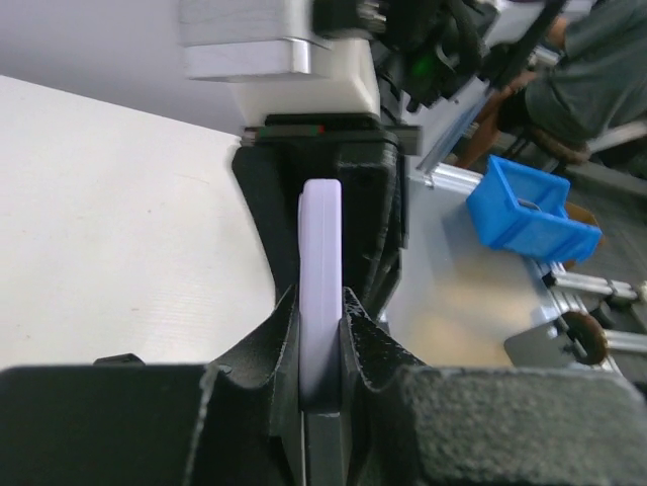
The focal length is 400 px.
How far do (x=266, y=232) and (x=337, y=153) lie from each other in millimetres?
49

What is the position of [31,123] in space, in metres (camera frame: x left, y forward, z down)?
(0.421, 0.560, -0.180)

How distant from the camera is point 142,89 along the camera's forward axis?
68.4cm

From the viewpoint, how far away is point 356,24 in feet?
0.38

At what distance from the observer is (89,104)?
62.4 cm

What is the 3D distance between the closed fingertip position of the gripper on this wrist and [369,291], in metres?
0.04

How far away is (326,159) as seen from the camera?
164 mm

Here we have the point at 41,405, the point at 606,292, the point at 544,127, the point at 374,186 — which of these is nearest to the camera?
the point at 41,405

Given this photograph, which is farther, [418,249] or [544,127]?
[544,127]

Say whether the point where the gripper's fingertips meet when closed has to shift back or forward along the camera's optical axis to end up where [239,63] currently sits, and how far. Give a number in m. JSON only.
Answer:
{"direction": "back", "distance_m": 0.030}

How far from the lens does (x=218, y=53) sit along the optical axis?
4.71 inches

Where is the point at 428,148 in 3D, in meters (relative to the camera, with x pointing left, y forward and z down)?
(-0.197, 0.768, -0.196)

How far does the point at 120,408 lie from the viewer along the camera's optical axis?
0.03 metres

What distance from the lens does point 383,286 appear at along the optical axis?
0.710 feet

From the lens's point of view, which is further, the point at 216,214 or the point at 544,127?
the point at 544,127

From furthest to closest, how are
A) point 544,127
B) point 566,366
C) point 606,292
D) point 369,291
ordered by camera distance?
point 544,127
point 606,292
point 566,366
point 369,291

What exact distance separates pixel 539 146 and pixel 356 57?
2.07m

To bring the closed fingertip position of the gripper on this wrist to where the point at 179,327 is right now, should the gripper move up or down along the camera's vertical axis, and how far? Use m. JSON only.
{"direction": "down", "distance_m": 0.074}

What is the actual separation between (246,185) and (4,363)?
1.205 feet

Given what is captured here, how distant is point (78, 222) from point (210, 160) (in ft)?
0.75

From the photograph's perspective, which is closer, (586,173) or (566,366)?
(566,366)

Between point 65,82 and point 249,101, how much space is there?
676 mm

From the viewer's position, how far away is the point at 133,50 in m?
0.64

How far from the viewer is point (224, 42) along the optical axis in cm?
11.8

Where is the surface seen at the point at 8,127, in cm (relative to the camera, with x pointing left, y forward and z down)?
(43.8, 54.0, -16.8)

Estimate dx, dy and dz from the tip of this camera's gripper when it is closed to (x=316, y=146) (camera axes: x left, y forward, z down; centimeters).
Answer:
(0.2, 1.2, -5.9)
